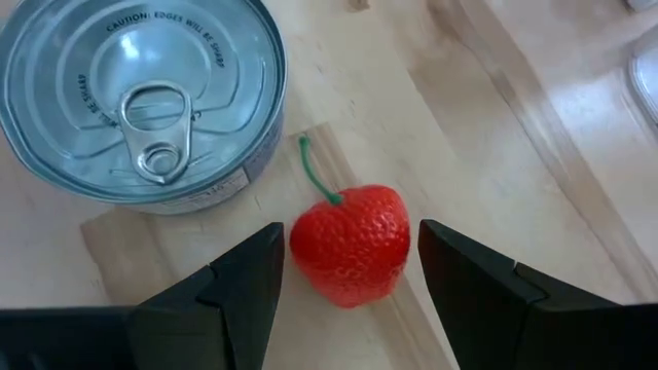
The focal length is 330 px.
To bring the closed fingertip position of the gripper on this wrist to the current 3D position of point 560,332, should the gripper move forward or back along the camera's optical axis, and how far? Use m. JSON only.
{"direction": "back", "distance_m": 0.057}

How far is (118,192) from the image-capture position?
0.304ft

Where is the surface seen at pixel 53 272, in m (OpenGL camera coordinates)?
(-0.094, -0.031, -0.114)

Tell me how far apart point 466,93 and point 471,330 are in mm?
109

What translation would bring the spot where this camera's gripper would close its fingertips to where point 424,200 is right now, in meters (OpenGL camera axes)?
(0.029, 0.011, -0.027)

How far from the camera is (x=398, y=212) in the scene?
0.10 m

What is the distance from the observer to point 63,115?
96 mm

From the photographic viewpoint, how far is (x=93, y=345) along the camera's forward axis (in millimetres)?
35

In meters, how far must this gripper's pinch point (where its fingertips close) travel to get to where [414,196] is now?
0.04

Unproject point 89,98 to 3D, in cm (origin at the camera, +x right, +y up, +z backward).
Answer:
(-7.0, 2.5, -9.9)

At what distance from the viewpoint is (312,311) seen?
12.1 cm

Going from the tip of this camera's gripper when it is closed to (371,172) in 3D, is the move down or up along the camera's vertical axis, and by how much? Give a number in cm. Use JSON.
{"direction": "up", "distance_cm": 2.3}

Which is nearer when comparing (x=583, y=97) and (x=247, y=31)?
(x=247, y=31)

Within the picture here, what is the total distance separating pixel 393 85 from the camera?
0.15m

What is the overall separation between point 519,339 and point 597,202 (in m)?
0.12

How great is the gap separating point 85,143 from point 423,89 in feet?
0.42

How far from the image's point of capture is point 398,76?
0.15 meters

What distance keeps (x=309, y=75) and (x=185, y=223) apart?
78mm

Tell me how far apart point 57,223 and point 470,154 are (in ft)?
0.53

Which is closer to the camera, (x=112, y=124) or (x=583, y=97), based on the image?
(x=112, y=124)

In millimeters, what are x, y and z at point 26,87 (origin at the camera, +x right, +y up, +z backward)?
(-87, 27, -97)

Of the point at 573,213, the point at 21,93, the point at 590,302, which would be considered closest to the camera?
the point at 590,302

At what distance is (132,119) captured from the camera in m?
0.10

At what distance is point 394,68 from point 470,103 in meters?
0.04

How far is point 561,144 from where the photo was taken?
0.15m

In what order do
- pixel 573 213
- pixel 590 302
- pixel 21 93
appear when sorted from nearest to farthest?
pixel 590 302, pixel 21 93, pixel 573 213
